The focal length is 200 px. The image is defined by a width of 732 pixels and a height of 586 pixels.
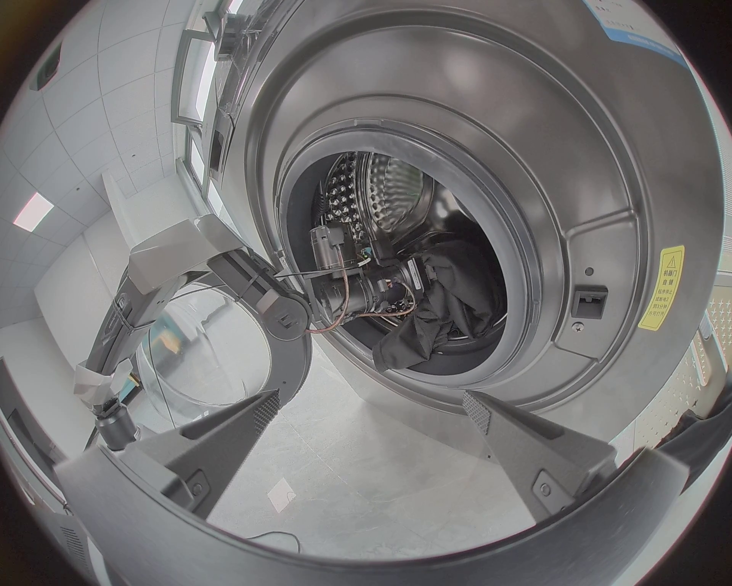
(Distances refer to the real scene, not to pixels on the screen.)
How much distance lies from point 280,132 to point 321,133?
6.4cm

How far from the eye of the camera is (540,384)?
0.149 m

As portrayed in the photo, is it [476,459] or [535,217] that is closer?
[535,217]

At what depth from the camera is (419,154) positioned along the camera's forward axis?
101 mm

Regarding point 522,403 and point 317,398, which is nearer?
point 522,403

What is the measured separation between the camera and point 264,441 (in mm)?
560

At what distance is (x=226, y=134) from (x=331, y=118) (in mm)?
193

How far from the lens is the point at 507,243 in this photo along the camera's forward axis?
0.330 ft

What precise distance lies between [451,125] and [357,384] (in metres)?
0.556

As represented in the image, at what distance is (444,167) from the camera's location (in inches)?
3.83

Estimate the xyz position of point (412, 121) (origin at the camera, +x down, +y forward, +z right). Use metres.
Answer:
(-0.102, 0.093, 0.027)

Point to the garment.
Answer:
[450,298]

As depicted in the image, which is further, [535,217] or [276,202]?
[276,202]

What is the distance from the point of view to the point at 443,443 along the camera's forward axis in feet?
1.177

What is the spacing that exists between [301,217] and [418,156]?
190 mm

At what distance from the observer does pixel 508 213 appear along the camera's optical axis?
92 mm

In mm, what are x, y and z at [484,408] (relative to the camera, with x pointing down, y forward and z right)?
(53, 74, 54)

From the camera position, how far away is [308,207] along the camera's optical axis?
0.794 ft
